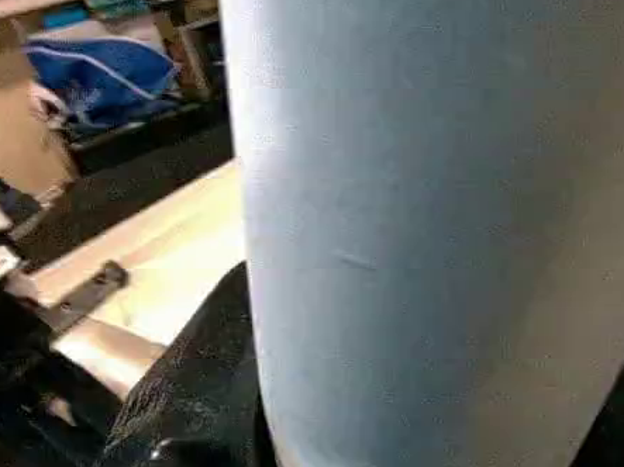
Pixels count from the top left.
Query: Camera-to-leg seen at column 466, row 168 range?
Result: 4.4 cm
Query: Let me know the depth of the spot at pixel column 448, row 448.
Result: 6.1 cm
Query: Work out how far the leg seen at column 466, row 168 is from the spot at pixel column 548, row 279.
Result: 1.4 cm
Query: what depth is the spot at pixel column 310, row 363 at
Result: 6.1 cm
